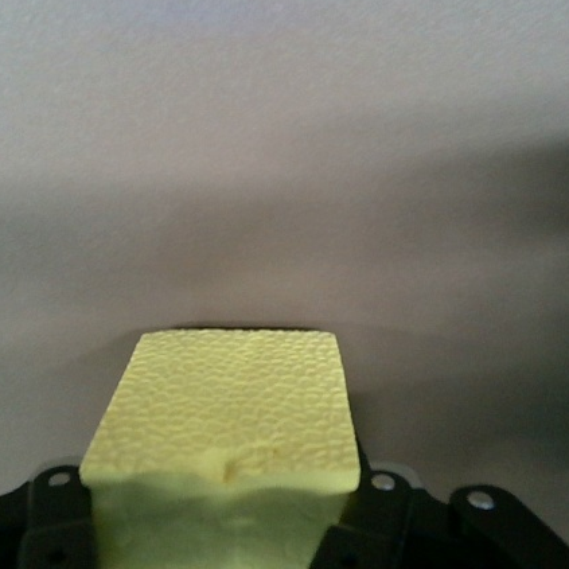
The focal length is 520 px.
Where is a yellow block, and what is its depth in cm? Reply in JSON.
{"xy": [219, 464], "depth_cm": 10.6}
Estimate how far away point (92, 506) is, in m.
0.106
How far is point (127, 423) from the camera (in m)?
0.118
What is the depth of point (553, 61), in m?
0.138
